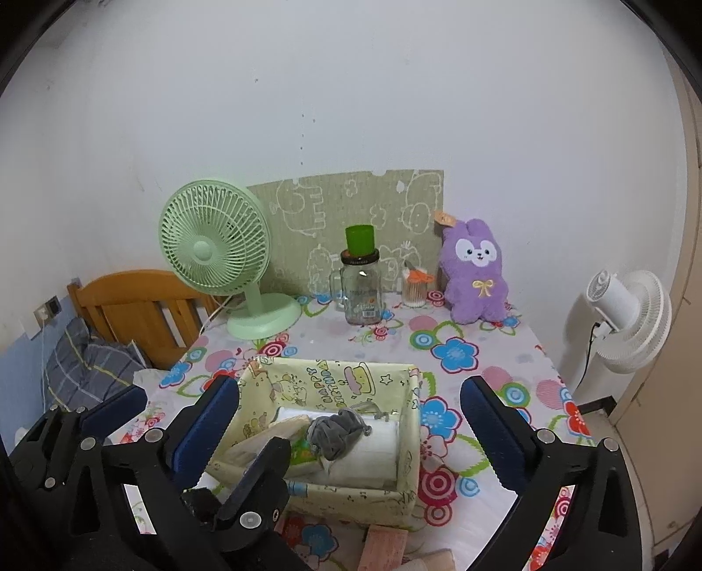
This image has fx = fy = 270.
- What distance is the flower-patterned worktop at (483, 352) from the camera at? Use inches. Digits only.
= 16.3
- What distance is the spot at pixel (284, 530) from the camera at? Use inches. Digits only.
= 7.9
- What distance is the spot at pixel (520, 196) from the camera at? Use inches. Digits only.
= 19.5
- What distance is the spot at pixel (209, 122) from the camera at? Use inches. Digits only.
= 18.6
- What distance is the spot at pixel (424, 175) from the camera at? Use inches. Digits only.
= 20.0
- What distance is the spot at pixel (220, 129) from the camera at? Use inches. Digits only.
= 19.0
